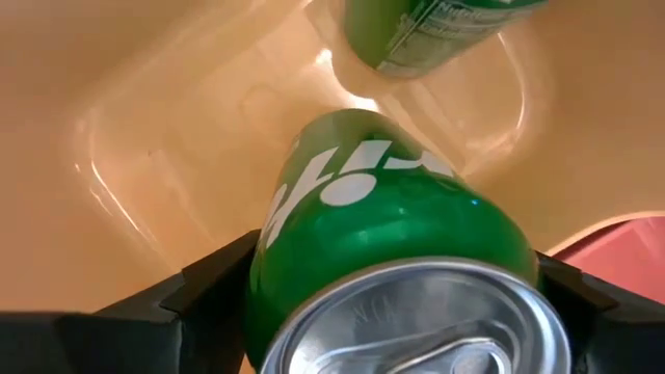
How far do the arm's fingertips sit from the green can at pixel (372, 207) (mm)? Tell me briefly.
Right now, the green can at pixel (372, 207) is 38 mm from the gripper tips.
